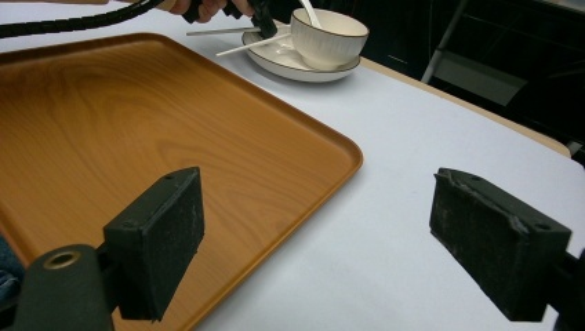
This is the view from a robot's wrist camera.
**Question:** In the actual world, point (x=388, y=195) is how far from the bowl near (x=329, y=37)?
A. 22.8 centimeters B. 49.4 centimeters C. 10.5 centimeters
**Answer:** A. 22.8 centimeters

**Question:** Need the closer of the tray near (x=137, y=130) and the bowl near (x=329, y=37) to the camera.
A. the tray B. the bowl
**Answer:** A. the tray

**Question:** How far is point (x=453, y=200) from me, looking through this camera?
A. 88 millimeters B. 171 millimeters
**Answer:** A. 88 millimeters

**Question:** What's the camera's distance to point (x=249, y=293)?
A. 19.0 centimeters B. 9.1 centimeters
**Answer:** A. 19.0 centimeters

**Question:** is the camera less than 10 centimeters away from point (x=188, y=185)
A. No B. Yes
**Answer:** B. Yes

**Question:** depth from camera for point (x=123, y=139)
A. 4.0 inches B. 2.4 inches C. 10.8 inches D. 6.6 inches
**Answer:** C. 10.8 inches

